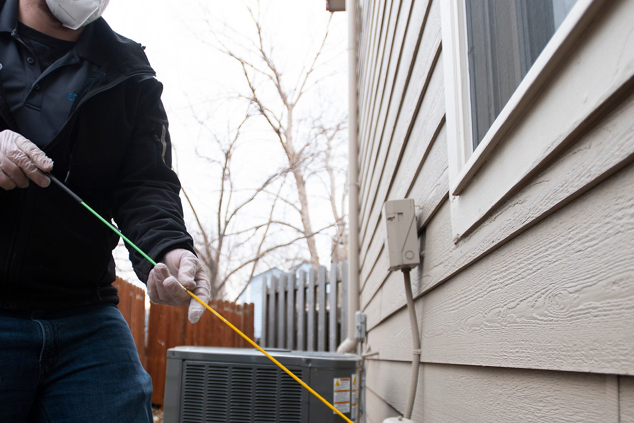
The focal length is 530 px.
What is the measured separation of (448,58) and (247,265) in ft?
38.3

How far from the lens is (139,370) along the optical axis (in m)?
1.35

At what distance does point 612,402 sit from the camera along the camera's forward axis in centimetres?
70

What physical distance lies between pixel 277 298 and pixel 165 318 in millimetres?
2111

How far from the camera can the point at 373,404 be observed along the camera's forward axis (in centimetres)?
387

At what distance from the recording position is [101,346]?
4.21 feet

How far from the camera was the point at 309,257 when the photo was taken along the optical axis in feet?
46.4

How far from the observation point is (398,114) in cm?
269

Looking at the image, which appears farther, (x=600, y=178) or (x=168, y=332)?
(x=168, y=332)

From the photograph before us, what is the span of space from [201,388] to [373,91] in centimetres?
269

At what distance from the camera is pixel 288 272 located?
28.3ft

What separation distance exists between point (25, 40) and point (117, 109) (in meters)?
0.31

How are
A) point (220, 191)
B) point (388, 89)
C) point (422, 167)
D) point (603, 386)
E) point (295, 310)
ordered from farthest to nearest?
point (220, 191) → point (295, 310) → point (388, 89) → point (422, 167) → point (603, 386)

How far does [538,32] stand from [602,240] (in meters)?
0.44

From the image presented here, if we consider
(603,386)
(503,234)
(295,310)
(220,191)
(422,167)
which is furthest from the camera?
(220,191)

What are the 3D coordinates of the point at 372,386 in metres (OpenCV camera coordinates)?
(0.43, 1.37, 4.02)

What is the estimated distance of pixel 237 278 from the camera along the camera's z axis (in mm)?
13642

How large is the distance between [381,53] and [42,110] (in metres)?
2.59

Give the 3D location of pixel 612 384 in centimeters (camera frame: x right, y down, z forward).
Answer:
(39, 23, 71)

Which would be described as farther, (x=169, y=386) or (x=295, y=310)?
(x=295, y=310)

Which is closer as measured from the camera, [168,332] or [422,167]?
[422,167]

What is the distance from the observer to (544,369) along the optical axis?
0.90 m

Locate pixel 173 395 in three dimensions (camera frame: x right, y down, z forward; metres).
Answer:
(-0.67, 0.85, 2.32)
